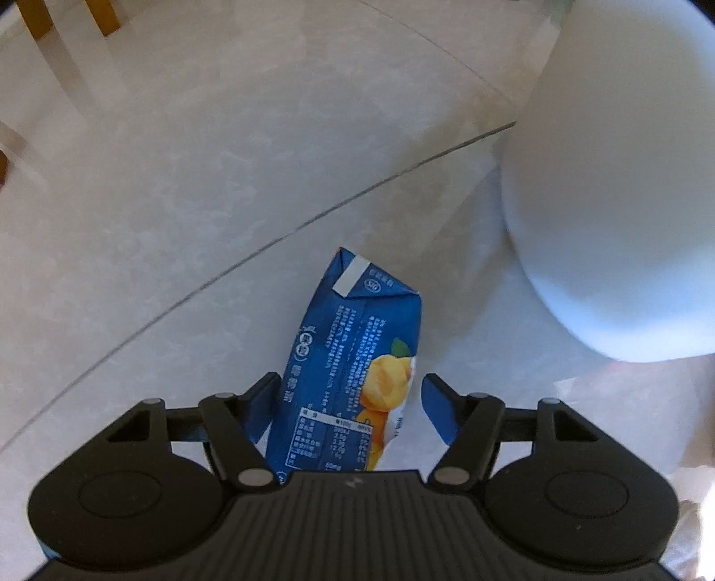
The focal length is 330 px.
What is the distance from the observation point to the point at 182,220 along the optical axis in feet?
0.76

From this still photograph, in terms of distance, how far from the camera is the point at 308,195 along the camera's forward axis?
0.787 ft

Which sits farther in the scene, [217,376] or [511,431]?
[217,376]

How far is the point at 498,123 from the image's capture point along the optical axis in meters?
0.27

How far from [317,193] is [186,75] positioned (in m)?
0.25

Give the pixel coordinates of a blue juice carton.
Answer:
(353,357)

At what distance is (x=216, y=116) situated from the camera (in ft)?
0.85

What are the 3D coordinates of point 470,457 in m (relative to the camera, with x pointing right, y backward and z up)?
(0.025, -0.066, -0.035)

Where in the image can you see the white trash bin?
(617, 178)

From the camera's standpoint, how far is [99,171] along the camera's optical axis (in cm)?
24.4

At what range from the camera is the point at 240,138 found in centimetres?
25.3

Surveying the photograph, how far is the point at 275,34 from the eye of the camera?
301mm

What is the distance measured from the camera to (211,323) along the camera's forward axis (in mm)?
215

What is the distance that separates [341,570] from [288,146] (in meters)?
0.28

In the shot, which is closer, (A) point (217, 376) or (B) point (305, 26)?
(A) point (217, 376)

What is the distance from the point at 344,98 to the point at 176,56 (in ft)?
0.86

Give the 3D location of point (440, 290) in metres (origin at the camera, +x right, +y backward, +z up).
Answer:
(0.055, -0.224, 0.007)

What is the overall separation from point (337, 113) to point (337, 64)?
3.34 inches
